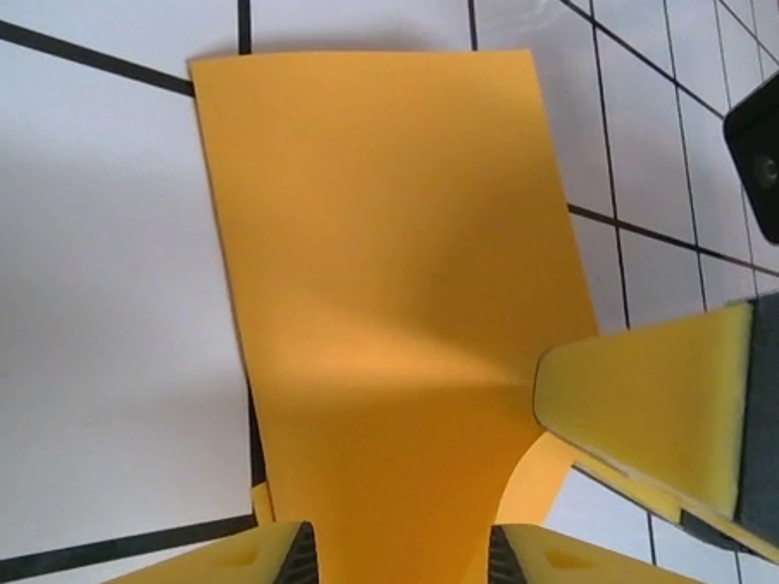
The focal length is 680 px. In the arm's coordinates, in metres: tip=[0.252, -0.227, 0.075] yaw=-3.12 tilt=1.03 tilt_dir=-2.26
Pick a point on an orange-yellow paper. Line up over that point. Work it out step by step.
Orange-yellow paper: pixel (405, 274)
Going straight down, the gripper lands at: (158, 527)
Offset right in the image ≈ 0.050 m
Offset up in the image ≈ 0.060 m
Image right, in the arm's axes = (cos(yaw), sin(yaw)) = (cos(-3.12), sin(-3.12)) = (-1.000, -0.022)
Image up, in the arm's axes = (-sin(yaw), cos(yaw)) = (0.022, -1.000)
Move = offset right × image right + offset up × image up = 0.050 × (-1.000, -0.022) + 0.060 × (0.022, -1.000) = (-0.049, -0.061) m
Target = tip + move = (0.252, -0.227) + (-0.049, -0.061) = (0.203, -0.288) m
Length of the move = √((-0.049)² + (-0.061)²) = 0.078 m
Lined up already (within 0.02 m)? 0.078 ≥ 0.02, so no
